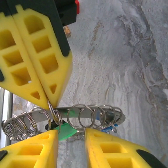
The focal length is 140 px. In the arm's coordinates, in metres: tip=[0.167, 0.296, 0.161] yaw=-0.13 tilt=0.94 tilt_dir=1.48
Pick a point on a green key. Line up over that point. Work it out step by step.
Green key: at (66, 132)
Where the gripper would land: (75, 149)
Offset right in the image ≈ -0.006 m
Offset up in the image ≈ 0.006 m
Image right, in the arm's axes = (cos(yaw), sin(yaw)) = (cos(-0.13), sin(-0.13)) = (0.992, -0.130)
Image up, in the arm's axes = (-sin(yaw), cos(yaw)) = (0.130, 0.992)
Move = offset right × image right + offset up × image up = -0.006 × (0.992, -0.130) + 0.006 × (0.130, 0.992) = (-0.005, 0.007) m
Goal = tip + move = (0.167, 0.296) + (-0.005, 0.007) = (0.162, 0.303) m
Distance to move = √((-0.005)² + 0.007²) = 0.009 m
Already lined up (within 0.02 m)? 0.009 < 0.02, so yes
